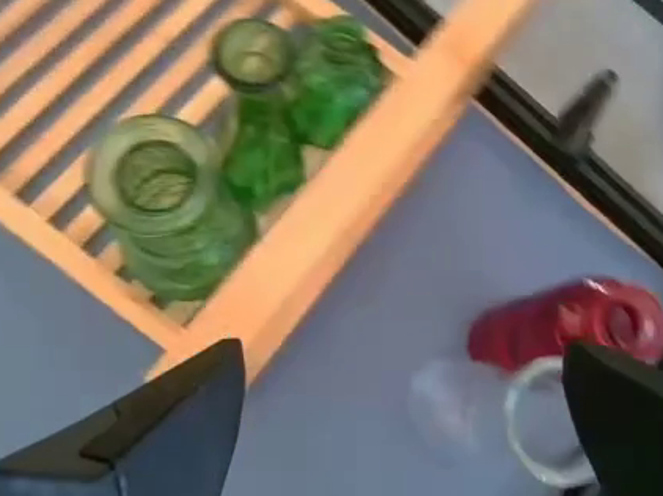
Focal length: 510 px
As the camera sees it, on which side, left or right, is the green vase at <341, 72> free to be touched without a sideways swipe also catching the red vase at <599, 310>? Left
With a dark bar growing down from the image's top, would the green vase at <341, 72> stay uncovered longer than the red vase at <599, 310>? No
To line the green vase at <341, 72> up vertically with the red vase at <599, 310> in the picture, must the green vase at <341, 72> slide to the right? Yes
